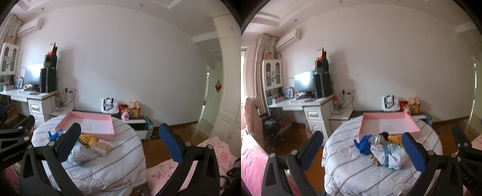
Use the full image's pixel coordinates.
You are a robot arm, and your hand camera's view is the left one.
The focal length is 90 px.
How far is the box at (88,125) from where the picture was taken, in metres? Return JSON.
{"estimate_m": 0.53}
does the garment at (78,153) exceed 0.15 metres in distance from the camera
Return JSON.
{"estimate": true}
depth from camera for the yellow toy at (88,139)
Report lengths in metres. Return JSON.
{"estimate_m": 0.34}
